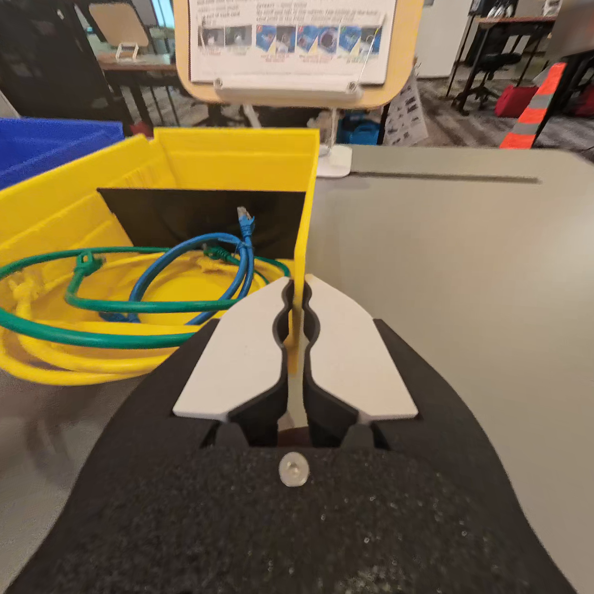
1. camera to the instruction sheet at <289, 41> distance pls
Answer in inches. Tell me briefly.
13.5 inches, roughly.
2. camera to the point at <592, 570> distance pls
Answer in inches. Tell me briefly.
4.9 inches, roughly.
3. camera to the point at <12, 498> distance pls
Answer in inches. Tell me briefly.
5.8 inches, roughly.
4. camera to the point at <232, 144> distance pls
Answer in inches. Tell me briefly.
12.6 inches, roughly.
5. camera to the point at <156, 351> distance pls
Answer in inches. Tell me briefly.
5.2 inches, roughly.
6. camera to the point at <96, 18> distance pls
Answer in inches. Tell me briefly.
73.4 inches, roughly.
